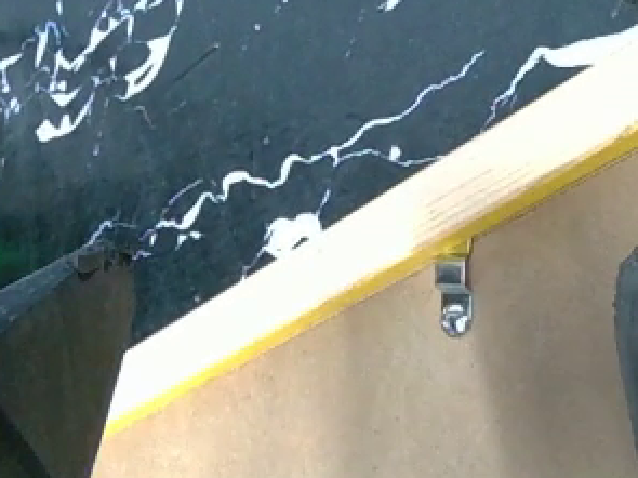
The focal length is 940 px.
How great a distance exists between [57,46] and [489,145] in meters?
0.207

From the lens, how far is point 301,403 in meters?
0.221

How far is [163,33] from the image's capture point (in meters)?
0.289

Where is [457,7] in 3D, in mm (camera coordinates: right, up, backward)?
(32, 52, -207)

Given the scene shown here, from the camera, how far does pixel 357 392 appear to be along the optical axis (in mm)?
208

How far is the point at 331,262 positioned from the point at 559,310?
0.186ft

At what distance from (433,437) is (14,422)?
102mm

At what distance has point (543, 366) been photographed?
17.5 centimetres

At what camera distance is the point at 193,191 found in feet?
0.890

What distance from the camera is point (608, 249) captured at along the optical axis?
166 mm

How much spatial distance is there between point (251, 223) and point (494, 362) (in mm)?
91

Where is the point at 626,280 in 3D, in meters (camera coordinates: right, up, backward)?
(0.047, -0.006, -0.140)

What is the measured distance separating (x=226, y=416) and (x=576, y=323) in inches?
4.05

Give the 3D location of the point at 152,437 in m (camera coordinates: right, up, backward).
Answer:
(-0.044, -0.053, -0.262)

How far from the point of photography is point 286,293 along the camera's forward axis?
0.223 m

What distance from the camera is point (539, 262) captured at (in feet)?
0.579

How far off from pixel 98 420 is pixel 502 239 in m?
0.083

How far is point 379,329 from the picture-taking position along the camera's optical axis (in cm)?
20.5
